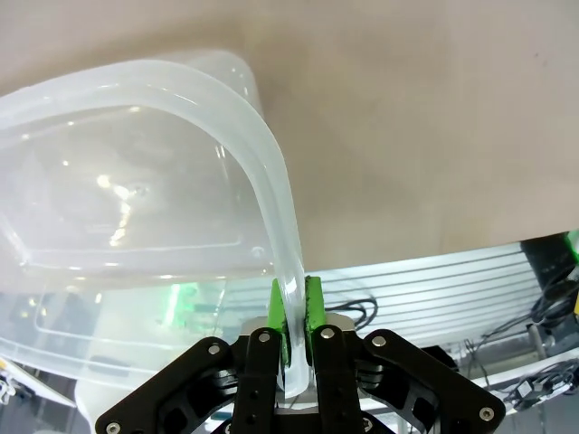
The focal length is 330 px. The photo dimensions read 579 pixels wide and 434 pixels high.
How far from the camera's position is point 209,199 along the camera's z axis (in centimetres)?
20.6

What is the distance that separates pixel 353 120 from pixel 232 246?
0.12 metres

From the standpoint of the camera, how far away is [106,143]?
178mm

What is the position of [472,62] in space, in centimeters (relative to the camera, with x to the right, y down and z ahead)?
(9.5, -8.4, 13.8)

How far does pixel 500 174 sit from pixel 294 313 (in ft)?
0.54

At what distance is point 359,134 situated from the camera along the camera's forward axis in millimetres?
174

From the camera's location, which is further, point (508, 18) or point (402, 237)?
point (402, 237)

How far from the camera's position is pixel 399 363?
0.295 feet

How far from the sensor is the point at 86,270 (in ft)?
0.82

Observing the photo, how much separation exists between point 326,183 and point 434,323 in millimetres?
522

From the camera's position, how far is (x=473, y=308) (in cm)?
55.5

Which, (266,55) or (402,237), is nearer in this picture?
(266,55)

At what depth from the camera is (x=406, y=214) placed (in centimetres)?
21.3

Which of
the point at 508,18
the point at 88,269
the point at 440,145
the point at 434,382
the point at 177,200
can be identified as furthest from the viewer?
the point at 88,269

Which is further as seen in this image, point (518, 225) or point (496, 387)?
point (496, 387)

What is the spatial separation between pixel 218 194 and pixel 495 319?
656 millimetres

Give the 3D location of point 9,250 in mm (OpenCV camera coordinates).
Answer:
(-273, 26, 235)

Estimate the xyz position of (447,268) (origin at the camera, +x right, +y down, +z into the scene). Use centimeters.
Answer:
(24.9, 7.2, 47.9)

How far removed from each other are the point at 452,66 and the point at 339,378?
15.4 cm

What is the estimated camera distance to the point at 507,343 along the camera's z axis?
0.63 metres

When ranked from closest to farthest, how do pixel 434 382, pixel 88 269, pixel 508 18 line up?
1. pixel 434 382
2. pixel 508 18
3. pixel 88 269

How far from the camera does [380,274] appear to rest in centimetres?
49.0

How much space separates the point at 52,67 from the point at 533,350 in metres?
0.96
